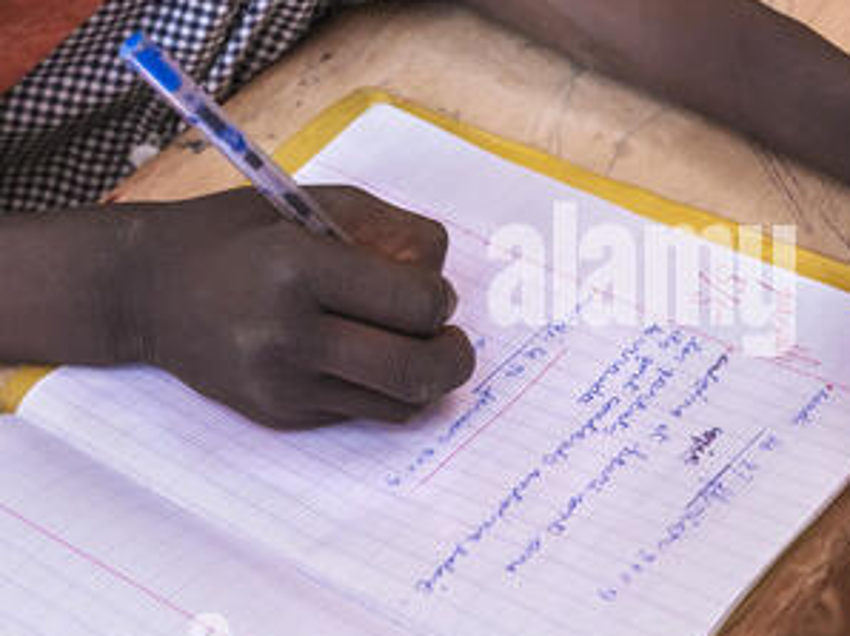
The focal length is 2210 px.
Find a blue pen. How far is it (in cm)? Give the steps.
Location: (226, 135)
Edges: (126, 41), (349, 240)
Apparent span = √((349 − 126)² + (240 − 41)²) = 299 px
Real span ≈ 9.4 cm
Distance = focal length × real span ÷ apparent span = 2210 × 9.4 ÷ 299 = 69.5 cm
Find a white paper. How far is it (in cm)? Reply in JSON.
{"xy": [526, 457], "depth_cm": 70.3}
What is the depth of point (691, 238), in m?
0.772
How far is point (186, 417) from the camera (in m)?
0.722
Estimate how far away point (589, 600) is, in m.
0.663
